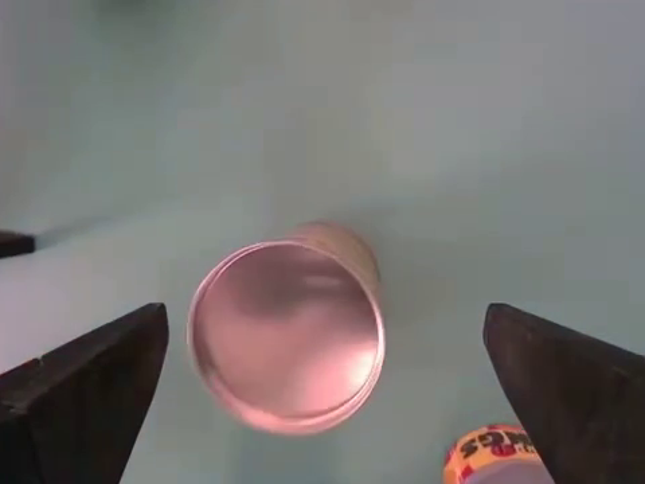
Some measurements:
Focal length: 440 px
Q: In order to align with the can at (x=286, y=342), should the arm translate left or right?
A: left
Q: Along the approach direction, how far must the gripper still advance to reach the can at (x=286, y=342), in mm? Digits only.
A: 43
